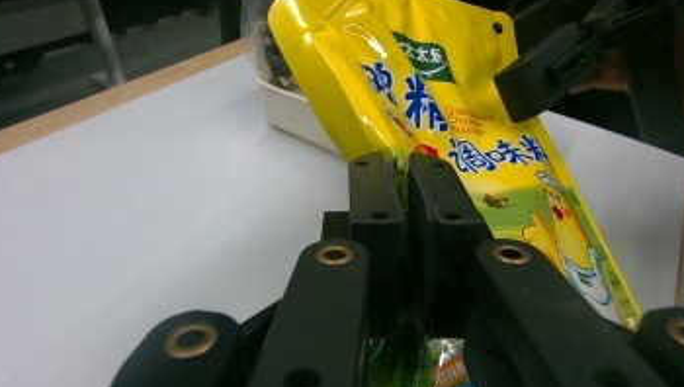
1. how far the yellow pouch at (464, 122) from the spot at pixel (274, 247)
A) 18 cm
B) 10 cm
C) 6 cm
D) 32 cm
A
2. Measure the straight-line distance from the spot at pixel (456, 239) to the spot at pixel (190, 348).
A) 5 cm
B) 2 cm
A
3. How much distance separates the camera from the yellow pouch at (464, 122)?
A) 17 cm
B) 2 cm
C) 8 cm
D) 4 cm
A
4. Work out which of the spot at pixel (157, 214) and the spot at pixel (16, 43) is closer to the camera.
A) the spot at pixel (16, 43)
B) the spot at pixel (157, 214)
B
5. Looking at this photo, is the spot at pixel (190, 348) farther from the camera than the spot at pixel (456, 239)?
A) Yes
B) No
B
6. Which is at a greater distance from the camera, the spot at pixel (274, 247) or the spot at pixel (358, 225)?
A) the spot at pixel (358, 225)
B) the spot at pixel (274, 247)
B
